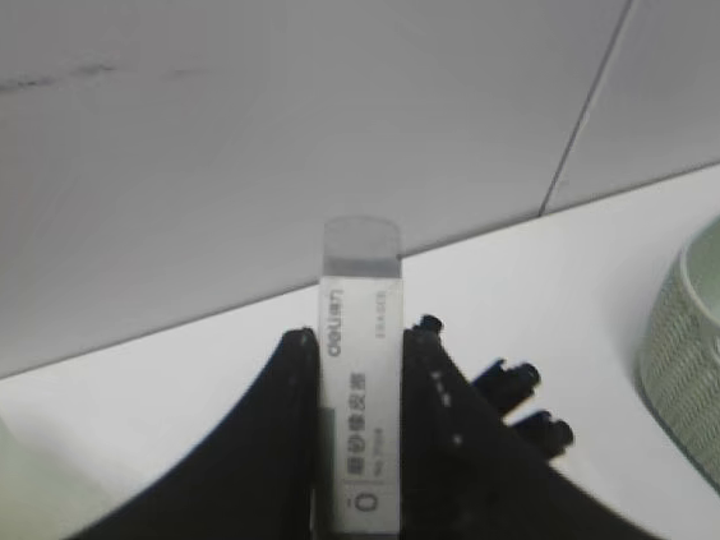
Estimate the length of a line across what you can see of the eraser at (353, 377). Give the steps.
Physical size ≈ 1.3 cm
Opposite edges: (319, 377), (400, 377)
Size in pixels = 400 − 319 = 81 px
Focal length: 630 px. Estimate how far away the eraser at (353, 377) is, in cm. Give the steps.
Distance = focal length × physical size / size in pixels = 630 × 1.3 / 81 = 10.1 cm
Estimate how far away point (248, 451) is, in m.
0.078
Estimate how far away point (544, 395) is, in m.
0.314
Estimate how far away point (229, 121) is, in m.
0.252
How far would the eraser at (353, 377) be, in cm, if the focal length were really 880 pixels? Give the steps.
Distance = focal length × physical size / size in pixels = 880 × 1.3 / 81 = 14.1 cm
